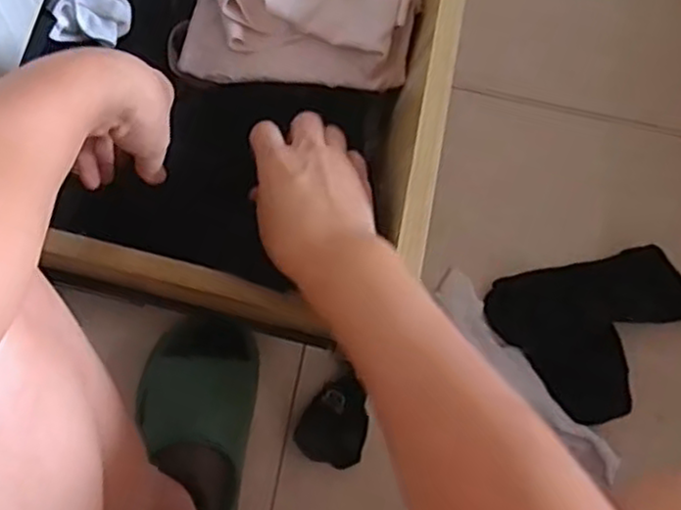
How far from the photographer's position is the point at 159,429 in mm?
635

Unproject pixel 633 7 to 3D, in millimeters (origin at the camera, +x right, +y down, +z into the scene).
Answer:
(330, -288, 866)

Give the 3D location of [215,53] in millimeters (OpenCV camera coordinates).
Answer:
(-101, -161, 549)

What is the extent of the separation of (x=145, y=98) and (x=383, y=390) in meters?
0.201

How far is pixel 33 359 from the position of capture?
295 millimetres

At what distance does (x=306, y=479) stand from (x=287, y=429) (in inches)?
1.83

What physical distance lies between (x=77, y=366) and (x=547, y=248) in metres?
0.597

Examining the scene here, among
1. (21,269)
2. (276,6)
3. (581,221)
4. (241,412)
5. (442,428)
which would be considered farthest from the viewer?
(581,221)

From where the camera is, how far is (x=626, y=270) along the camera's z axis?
74.2cm

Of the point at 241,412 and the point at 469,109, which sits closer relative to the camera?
the point at 241,412

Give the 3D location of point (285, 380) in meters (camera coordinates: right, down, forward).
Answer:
(-0.056, 0.119, 0.696)

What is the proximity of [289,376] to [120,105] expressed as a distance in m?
0.397

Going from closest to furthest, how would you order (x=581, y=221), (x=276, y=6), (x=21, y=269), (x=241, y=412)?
(x=21, y=269), (x=276, y=6), (x=241, y=412), (x=581, y=221)

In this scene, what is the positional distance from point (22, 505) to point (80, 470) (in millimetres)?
38

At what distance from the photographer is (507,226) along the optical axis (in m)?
0.824

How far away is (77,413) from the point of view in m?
0.325

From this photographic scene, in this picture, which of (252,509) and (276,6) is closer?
(276,6)

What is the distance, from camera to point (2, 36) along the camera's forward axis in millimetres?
375

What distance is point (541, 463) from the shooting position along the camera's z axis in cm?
31.3

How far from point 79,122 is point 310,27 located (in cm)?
25.7

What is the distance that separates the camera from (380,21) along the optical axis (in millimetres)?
514

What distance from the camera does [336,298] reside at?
0.393 meters
